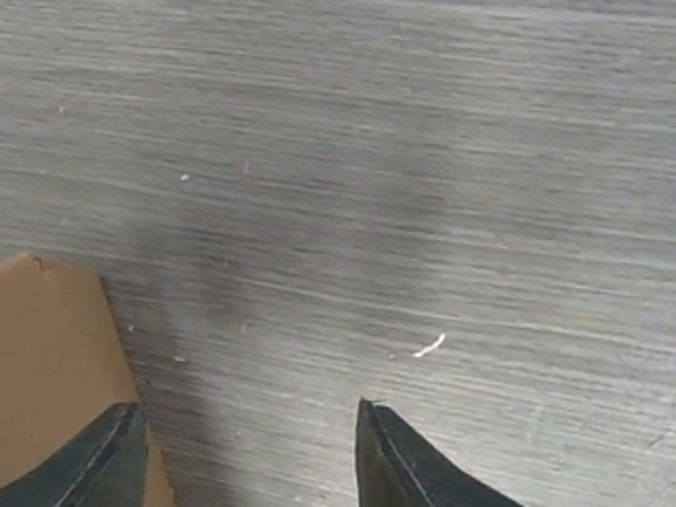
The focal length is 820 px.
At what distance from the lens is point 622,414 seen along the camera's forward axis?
0.855 feet

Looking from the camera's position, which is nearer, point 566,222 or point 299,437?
point 566,222

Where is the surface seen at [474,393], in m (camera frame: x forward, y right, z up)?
(0.269, 0.044, -0.046)

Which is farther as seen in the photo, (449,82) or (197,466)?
(197,466)

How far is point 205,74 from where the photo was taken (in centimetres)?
28.0

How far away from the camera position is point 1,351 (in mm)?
194

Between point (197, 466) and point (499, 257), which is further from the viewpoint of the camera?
point (197, 466)

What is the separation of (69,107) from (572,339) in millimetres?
189

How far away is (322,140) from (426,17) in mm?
50

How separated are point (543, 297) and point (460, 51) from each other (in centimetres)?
8.1

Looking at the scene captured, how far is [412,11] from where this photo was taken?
267 millimetres

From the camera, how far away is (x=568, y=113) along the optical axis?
25.9 centimetres

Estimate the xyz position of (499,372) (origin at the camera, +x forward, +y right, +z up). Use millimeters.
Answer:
(267, 51, -38)

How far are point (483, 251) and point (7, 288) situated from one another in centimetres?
14.5

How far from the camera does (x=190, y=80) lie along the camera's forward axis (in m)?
0.28

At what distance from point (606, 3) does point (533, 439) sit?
0.13 m

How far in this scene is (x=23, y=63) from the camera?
294mm

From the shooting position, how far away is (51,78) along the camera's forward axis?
0.29 m

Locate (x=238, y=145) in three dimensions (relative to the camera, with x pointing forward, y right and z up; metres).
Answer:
(0.280, -0.034, 0.036)

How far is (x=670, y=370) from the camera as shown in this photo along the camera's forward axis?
0.26 m

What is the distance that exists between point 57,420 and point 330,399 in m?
0.10
